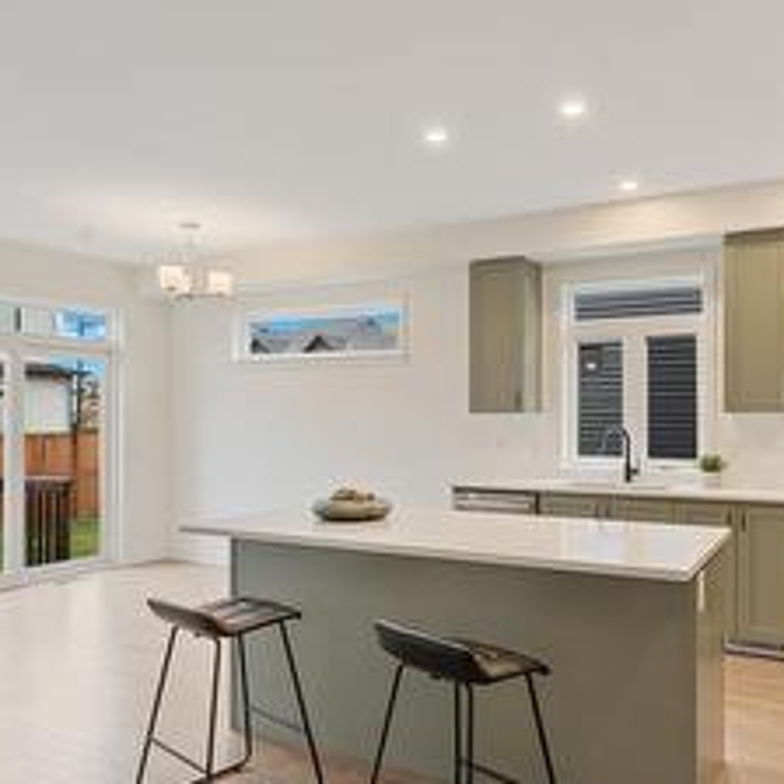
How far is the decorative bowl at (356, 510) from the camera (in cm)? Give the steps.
Endpoints: (312, 510), (392, 509)
Actual span ≈ 34.8 cm
Apparent span = √((392 - 312)² + (510 - 509)²) = 80 px
Focal length ≈ 790 px
Distance from the camera = focal length × actual span / apparent span = 790 × 34.8 / 80 = 343.6 cm
